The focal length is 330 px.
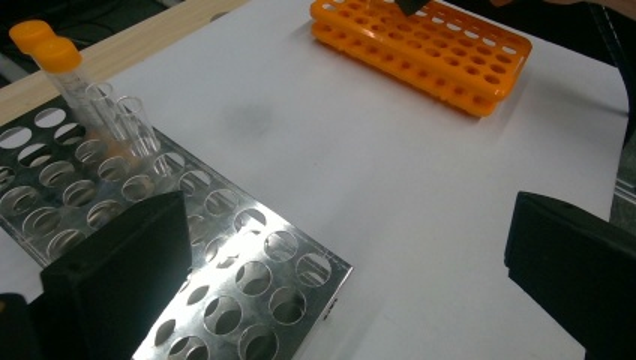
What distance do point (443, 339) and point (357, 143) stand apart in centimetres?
18.9

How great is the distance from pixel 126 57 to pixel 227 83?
0.151m

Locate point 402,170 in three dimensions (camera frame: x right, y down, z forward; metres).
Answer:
(0.083, -0.010, 0.319)

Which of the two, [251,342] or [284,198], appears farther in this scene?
[284,198]

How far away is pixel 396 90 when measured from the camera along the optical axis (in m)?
0.382

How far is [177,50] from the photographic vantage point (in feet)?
1.284

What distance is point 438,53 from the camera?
1.160 ft

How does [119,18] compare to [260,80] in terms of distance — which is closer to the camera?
[260,80]

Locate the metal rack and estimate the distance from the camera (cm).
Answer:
(225, 263), 18.0 cm

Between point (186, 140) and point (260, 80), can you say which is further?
point (260, 80)

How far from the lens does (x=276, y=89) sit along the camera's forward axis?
1.204 feet

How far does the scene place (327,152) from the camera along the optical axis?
1.061 feet

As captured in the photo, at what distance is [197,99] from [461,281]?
0.309 m

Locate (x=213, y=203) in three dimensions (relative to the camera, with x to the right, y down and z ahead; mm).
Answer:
(-64, 14, 200)

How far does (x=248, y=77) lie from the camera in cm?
37.4

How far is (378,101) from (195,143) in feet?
0.665

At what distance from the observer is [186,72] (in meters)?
0.370

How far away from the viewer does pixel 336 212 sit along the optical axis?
11.31 inches
